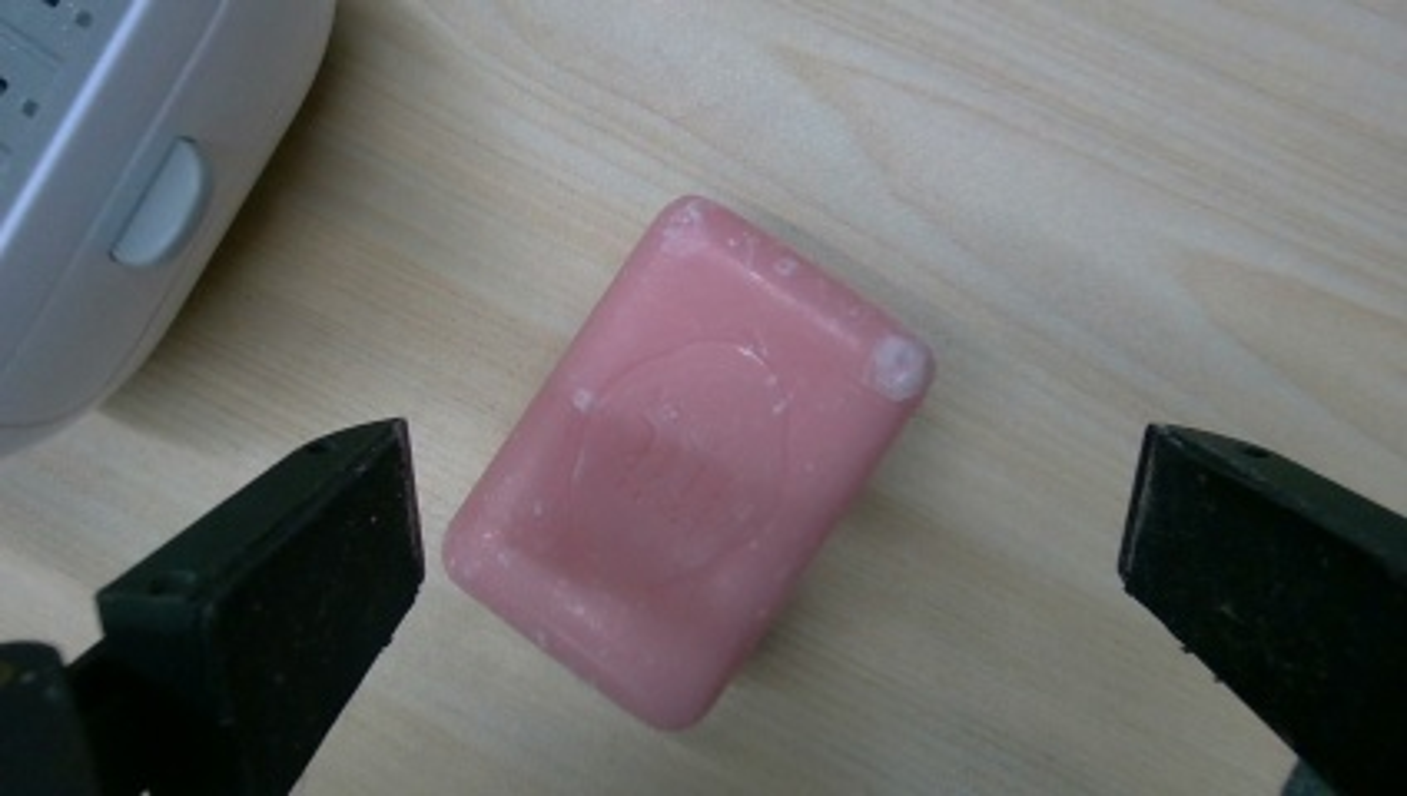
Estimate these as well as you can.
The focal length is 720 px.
Q: How much jaw opening does the pink soap at <731, 396> require?
A: 5 cm B: 11 cm C: 2 cm D: 1 cm
A: A
Q: In the real world, how long is the pink soap at <731, 396>?
A: 8 cm B: 4 cm C: 29 cm D: 15 cm
A: A
Q: At what distance from the camera does the pink soap at <731, 396> appear?
A: 12 cm B: 19 cm
A: A
